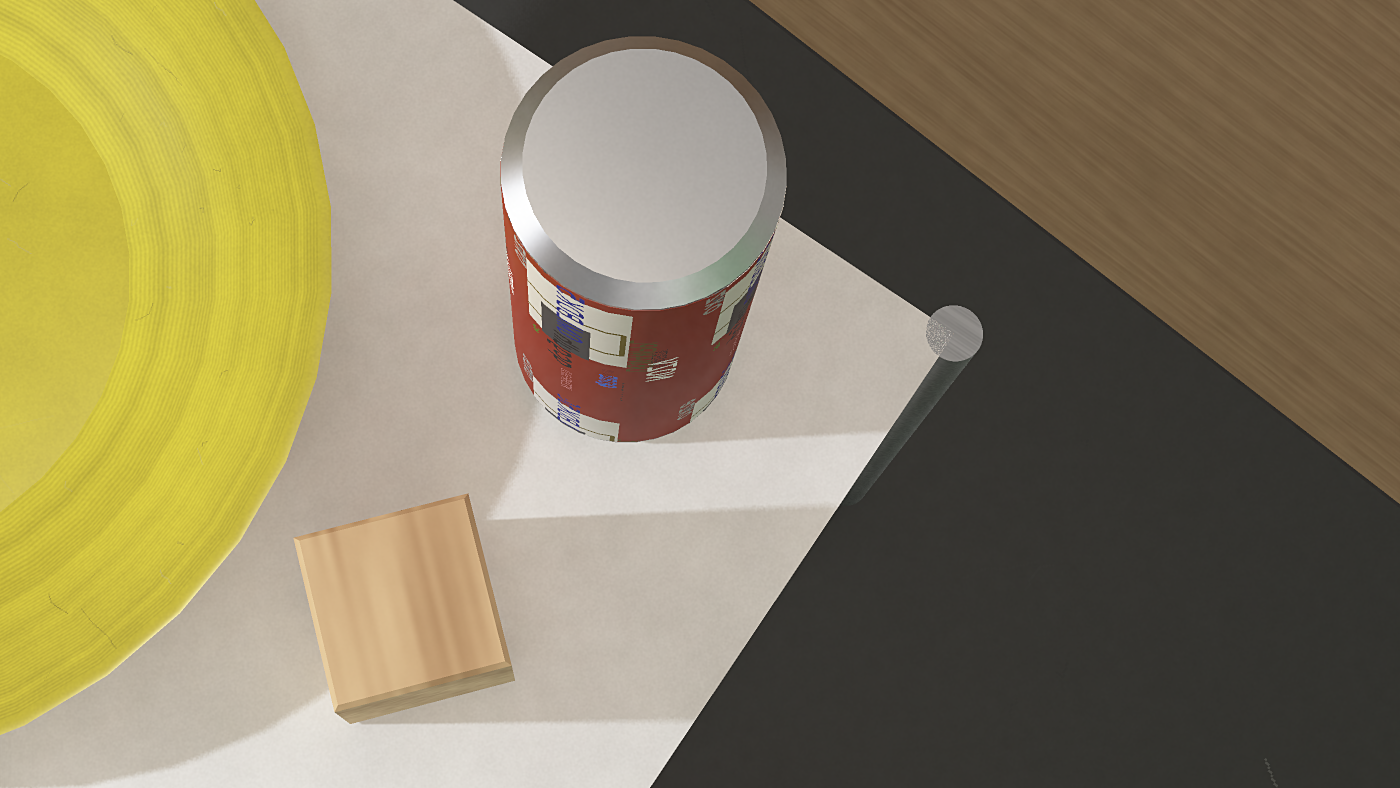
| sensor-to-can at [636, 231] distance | 15.9 in |
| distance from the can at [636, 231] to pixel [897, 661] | 14.3 in |
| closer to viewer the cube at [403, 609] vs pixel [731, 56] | The cube at [403, 609] |
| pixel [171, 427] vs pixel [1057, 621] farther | Pixel [1057, 621] |
